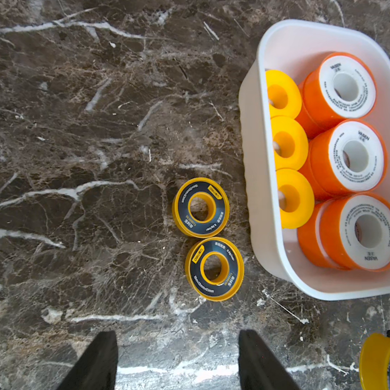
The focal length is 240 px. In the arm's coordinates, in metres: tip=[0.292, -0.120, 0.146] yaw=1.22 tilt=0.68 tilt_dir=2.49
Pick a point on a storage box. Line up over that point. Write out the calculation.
Storage box: at (254, 215)
Where the gripper would land: (143, 289)
Offset right in the image ≈ 0.107 m
Offset up in the image ≈ 0.066 m
Image right, in the arm's axes = (cos(yaw), sin(yaw)) = (cos(1.22), sin(1.22)) = (0.344, 0.939)
Image up, in the arm's axes = (-sin(yaw), cos(yaw)) = (-0.939, 0.344)
Move = offset right * image right + offset up * image up = 0.107 * (0.344, 0.939) + 0.066 * (-0.939, 0.344) = (-0.025, 0.123) m
New position = tip + move = (0.292, -0.120) + (-0.025, 0.123) = (0.267, 0.003) m
Distance to move = sqrt((-0.025)^2 + 0.123^2) = 0.126 m
Lined up to begin with (within 0.02 m)? 0.126 >= 0.02, so no
